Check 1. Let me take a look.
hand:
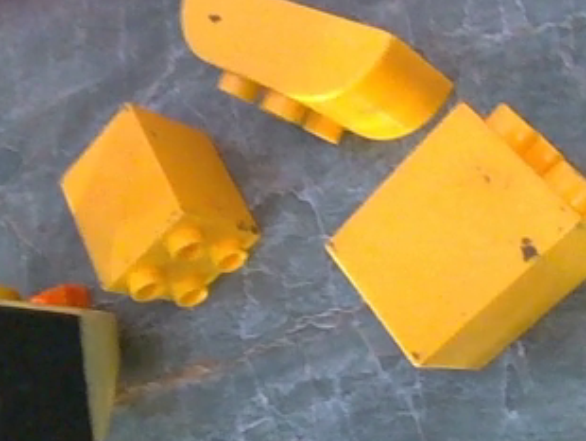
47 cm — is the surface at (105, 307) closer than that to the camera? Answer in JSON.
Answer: {"estimate": true}
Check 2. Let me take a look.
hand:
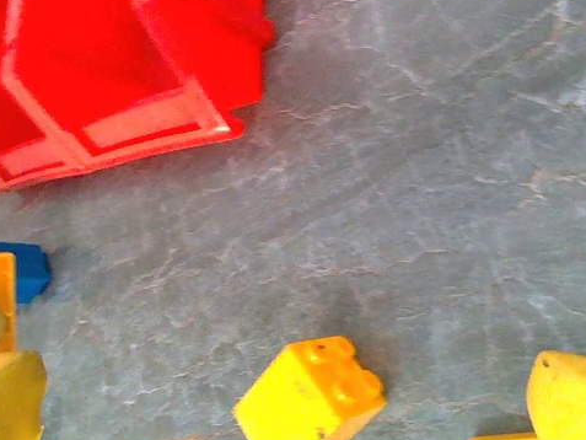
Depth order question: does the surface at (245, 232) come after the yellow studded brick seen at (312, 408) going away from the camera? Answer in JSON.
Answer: {"estimate": true}
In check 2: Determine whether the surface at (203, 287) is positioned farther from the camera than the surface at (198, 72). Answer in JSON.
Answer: {"estimate": true}
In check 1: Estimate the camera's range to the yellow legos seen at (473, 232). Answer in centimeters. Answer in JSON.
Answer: {"estimate_cm": 13.1}
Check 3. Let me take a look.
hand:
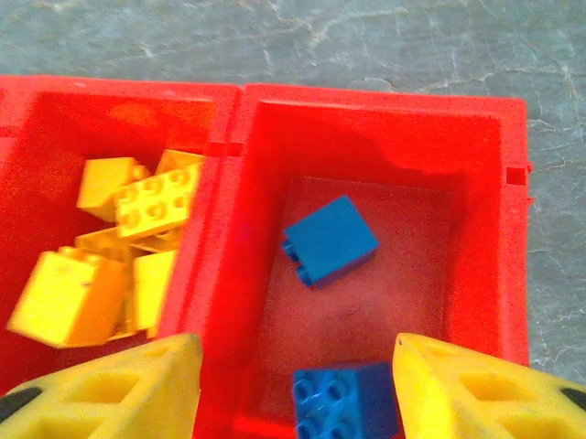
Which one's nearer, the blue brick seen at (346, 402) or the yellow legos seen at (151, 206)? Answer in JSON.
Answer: {"estimate": "blue brick"}
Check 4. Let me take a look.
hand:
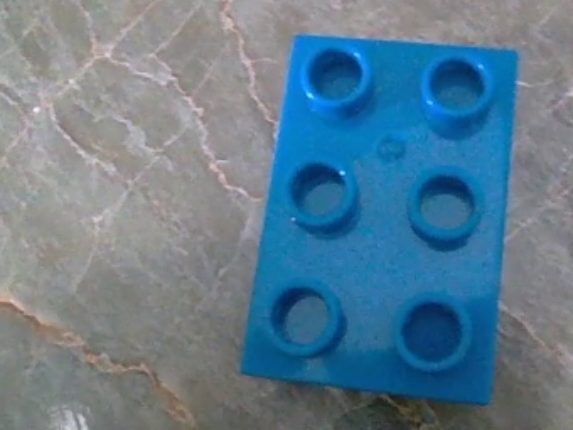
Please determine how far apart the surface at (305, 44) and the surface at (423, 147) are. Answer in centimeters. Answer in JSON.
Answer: {"estimate_cm": 2.2}
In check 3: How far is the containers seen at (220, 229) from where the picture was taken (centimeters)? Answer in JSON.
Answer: {"estimate_cm": 14.3}
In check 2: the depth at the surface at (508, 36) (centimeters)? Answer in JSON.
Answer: {"estimate_cm": 16.5}
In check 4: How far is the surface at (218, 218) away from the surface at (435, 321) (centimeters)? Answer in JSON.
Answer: {"estimate_cm": 4.5}
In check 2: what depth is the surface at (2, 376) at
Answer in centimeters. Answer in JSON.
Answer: {"estimate_cm": 8.1}
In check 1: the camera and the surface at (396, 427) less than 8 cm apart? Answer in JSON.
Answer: {"estimate": false}
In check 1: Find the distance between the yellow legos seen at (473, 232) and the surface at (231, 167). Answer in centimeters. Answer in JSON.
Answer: {"estimate_cm": 9.4}
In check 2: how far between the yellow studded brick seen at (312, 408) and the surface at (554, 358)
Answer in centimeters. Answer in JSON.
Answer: {"estimate_cm": 9.3}
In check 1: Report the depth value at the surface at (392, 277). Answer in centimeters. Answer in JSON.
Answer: {"estimate_cm": 13.9}
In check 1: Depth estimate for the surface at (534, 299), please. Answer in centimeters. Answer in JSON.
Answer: {"estimate_cm": 13.9}
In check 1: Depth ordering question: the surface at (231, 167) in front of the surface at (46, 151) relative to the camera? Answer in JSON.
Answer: {"estimate": true}
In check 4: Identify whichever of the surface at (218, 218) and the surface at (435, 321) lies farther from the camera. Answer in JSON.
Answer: {"estimate": "surface at (218, 218)"}
